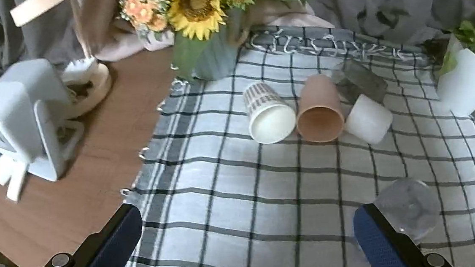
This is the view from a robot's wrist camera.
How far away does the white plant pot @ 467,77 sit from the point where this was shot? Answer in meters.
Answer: It's 0.365 m away.
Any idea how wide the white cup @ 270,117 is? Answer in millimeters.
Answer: I'd estimate 65 mm.
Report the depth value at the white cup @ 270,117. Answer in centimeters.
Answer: I'd estimate 38.6 cm.
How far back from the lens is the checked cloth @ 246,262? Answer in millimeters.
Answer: About 293 mm from the camera.
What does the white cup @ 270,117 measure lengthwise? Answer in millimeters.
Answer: Approximately 97 mm.
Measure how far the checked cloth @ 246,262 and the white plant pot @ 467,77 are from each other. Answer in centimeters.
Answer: Somewhere around 51.5 cm.
